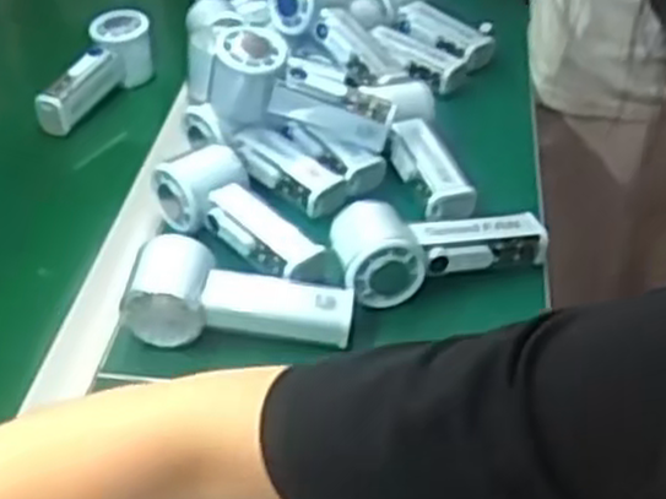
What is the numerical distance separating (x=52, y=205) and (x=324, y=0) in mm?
559

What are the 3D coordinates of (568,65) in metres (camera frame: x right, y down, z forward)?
(0.229, -0.180, 0.958)

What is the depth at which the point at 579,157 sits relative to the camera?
3.429ft

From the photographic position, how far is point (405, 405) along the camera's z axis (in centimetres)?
34.1

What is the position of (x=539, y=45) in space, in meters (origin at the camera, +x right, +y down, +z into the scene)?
(0.205, -0.203, 0.979)

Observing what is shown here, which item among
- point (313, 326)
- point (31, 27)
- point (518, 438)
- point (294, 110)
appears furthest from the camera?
point (31, 27)

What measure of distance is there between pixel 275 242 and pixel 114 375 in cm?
15.1

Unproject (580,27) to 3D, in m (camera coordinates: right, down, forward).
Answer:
(0.238, -0.214, 0.945)

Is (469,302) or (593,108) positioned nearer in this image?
(469,302)

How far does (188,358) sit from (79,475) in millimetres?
271

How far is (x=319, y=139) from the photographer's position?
2.651 feet

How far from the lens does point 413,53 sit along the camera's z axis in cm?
94.8

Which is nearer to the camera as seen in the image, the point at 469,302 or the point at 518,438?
the point at 518,438

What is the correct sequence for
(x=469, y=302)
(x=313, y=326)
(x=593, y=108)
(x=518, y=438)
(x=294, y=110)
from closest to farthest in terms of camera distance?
1. (x=518, y=438)
2. (x=313, y=326)
3. (x=469, y=302)
4. (x=294, y=110)
5. (x=593, y=108)

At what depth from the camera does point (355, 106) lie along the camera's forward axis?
79.1 cm

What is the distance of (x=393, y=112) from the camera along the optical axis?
0.78 m

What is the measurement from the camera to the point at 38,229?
51.54 inches

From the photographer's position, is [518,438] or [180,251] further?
[180,251]

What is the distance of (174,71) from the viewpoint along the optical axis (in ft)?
3.28

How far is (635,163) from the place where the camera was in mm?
1087

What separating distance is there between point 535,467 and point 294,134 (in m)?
0.53

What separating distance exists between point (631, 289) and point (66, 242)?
29.58 inches

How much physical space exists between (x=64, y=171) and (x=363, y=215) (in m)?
0.70
